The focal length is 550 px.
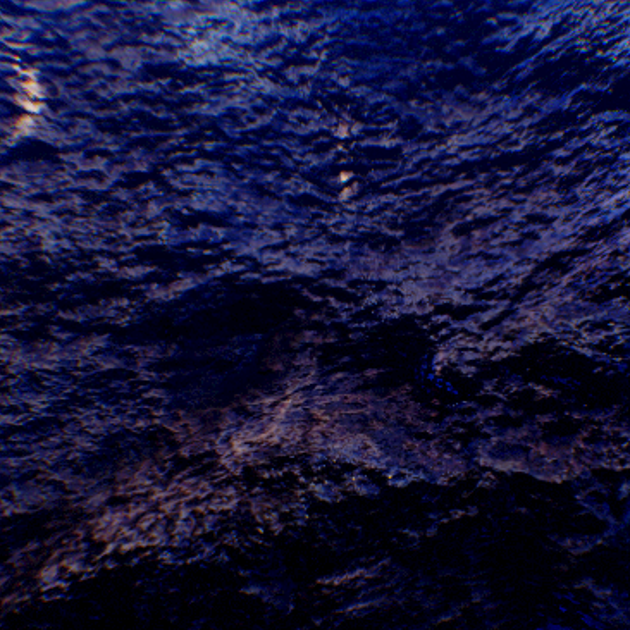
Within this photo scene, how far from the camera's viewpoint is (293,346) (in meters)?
2.17

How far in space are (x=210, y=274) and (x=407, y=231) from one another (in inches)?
32.8

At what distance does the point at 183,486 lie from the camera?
1.85 metres

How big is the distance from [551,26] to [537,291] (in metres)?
1.38

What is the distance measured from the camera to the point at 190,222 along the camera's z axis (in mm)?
2458

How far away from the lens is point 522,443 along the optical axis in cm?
164

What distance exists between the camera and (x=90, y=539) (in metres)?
1.75

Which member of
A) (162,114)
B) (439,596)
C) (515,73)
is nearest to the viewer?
(439,596)

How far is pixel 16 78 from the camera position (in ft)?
9.26

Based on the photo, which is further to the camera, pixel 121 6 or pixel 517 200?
pixel 121 6

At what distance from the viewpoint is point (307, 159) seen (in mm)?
2717

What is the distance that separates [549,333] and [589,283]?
0.20m

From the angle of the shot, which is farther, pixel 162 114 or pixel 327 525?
pixel 162 114

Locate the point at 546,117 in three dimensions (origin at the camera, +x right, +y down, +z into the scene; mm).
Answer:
(991, -814, 2399)

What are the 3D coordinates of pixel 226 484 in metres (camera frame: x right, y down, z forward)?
(-0.28, 0.56, 1.76)

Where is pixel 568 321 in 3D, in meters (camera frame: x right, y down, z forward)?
(0.82, 0.02, 1.71)

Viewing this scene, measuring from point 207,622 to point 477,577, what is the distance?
848 millimetres

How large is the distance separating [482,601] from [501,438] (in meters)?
0.52

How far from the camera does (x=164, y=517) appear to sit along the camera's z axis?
1727mm

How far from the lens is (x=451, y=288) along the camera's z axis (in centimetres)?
208

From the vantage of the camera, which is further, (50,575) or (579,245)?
(579,245)

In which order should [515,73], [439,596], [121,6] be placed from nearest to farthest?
1. [439,596]
2. [515,73]
3. [121,6]

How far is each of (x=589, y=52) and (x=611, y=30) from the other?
11 cm
